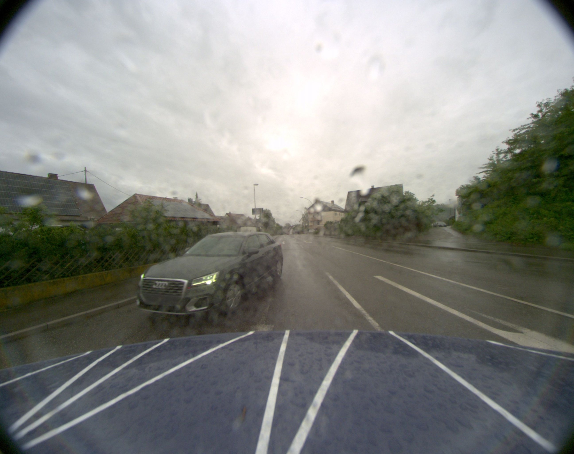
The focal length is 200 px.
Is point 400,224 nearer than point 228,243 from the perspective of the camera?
No

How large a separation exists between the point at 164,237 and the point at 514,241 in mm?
18357

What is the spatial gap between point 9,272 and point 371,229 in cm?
2456

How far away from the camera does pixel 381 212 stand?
70.7 ft

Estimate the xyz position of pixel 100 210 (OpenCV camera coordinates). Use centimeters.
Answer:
(-2239, -224, 2412)

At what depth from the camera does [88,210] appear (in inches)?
909

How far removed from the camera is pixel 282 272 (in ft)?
21.5

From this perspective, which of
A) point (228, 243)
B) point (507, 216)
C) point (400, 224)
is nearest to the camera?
point (228, 243)

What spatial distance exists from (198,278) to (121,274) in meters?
4.86

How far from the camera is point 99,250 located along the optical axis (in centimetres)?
592

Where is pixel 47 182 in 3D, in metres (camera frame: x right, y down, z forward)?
(-25.98, -4.99, 21.79)

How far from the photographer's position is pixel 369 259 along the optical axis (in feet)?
32.6

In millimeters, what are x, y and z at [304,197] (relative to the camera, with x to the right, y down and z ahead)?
(4295, -8261, 53227)

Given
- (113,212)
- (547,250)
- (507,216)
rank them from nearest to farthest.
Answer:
(547,250)
(507,216)
(113,212)

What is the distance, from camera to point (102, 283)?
5912 millimetres

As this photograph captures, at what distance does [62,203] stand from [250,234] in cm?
2353

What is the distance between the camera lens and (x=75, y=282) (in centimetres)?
542

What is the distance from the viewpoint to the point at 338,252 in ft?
43.0

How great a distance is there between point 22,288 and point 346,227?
29.4m

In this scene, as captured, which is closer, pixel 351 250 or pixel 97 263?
pixel 97 263

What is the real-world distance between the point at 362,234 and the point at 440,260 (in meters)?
16.1

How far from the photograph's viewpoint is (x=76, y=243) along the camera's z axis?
18.5ft
